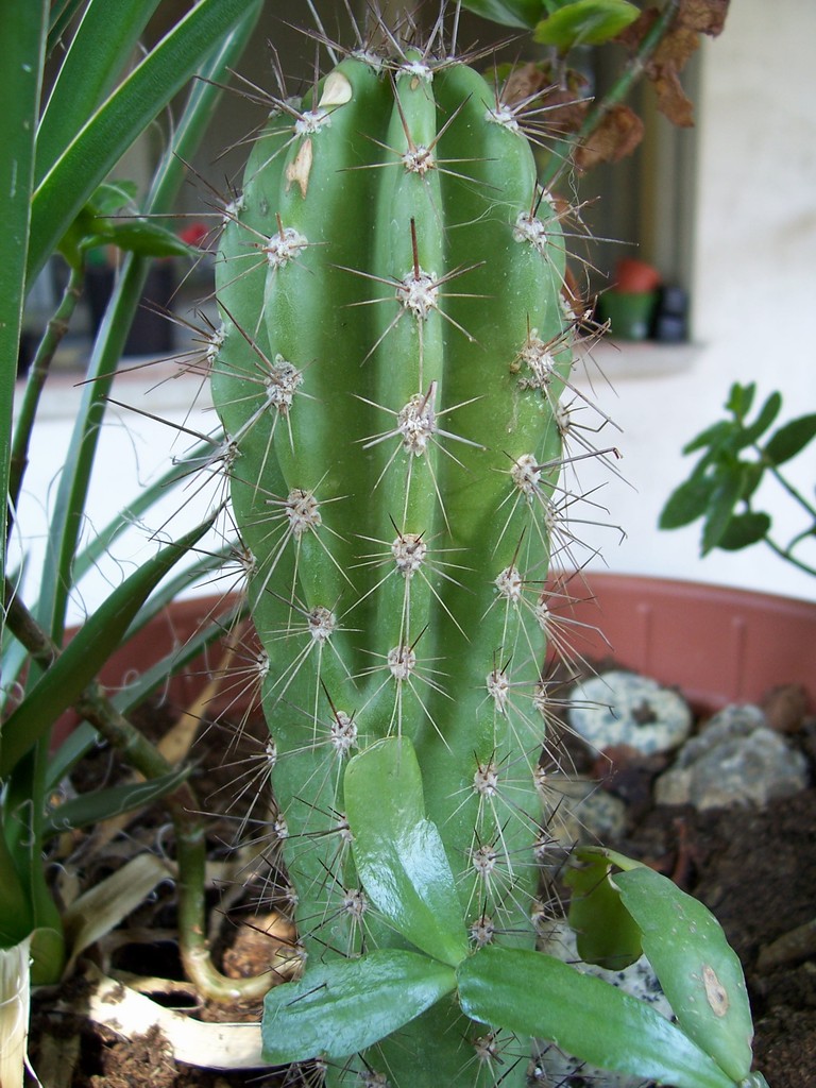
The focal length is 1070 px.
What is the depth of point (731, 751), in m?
0.539
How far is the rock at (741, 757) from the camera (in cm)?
56.0
